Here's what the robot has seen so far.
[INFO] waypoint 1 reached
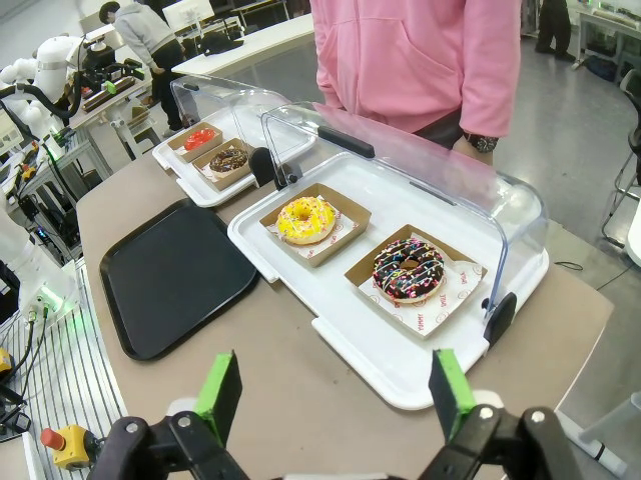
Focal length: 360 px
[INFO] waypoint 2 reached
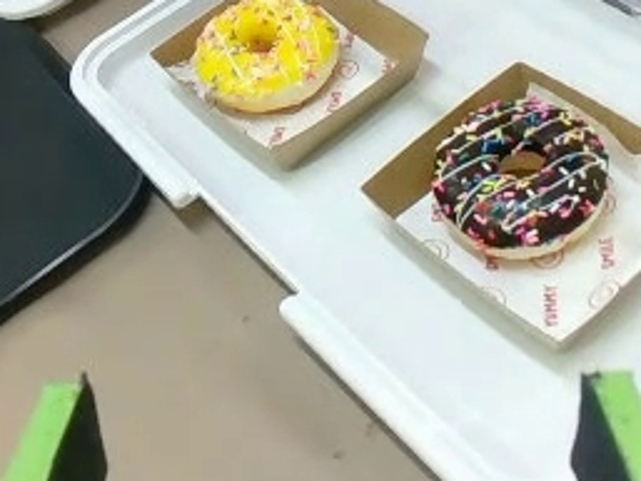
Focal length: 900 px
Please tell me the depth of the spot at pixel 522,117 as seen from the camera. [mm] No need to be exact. 465 mm.
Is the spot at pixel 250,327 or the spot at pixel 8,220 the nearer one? The spot at pixel 250,327.
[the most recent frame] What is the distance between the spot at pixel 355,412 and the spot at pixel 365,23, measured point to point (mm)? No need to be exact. 265 mm.
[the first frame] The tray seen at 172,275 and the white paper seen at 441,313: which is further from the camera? The tray.
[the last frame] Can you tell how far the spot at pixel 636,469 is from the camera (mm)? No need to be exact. 109 mm.
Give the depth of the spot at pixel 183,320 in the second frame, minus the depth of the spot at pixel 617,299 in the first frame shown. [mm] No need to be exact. -628 mm.
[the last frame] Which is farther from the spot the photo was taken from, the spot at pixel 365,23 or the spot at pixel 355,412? The spot at pixel 365,23.
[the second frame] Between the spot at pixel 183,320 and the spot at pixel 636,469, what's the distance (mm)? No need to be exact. 395 mm.
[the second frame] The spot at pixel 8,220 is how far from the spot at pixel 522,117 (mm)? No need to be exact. 329 mm.
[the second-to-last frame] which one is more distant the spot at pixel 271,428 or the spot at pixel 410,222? The spot at pixel 410,222.
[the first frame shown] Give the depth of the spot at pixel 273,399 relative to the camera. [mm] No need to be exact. 402 mm.
